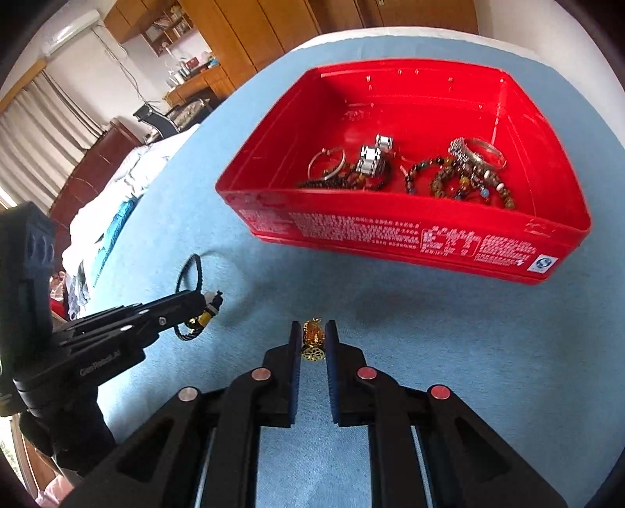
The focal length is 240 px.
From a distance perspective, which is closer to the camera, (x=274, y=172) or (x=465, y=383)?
(x=465, y=383)

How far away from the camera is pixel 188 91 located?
6.630 ft

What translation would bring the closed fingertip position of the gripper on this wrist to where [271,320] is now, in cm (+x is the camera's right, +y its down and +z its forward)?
(-3.1, 0.4, 4.1)

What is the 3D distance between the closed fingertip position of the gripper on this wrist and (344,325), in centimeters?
3.0

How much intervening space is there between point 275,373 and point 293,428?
84mm

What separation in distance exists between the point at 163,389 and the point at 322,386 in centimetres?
15.6

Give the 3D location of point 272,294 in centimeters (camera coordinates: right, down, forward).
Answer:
(-3.0, 2.2, 17.9)

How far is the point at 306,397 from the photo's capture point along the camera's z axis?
137 mm

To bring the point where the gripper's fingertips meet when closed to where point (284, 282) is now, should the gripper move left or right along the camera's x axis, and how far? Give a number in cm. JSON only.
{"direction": "left", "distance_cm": 2.2}

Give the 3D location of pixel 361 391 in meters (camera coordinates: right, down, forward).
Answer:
(0.016, 0.042, 0.070)

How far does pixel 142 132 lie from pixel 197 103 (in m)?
1.034

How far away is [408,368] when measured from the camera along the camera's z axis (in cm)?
12.5

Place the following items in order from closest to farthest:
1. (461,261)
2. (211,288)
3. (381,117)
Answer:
(461,261), (211,288), (381,117)

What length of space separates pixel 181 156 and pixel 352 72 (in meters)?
0.362

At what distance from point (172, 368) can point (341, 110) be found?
0.356 metres

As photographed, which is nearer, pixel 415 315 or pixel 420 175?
pixel 415 315

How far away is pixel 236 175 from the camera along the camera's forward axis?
0.173 metres

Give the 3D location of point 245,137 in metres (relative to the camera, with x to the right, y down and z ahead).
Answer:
(-0.102, -0.195, 0.318)

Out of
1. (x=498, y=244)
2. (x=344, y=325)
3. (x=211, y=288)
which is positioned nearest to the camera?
(x=498, y=244)

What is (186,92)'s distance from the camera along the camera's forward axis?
204.3cm

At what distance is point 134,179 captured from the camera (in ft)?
3.426

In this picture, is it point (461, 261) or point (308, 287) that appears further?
point (308, 287)

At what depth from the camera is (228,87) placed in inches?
76.67

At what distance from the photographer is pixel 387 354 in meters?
0.134

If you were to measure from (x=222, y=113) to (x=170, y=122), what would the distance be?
1.861 metres

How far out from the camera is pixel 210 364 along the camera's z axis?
169 millimetres

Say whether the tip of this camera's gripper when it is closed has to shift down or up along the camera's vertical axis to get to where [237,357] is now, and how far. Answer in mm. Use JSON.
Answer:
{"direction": "down", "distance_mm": 33}
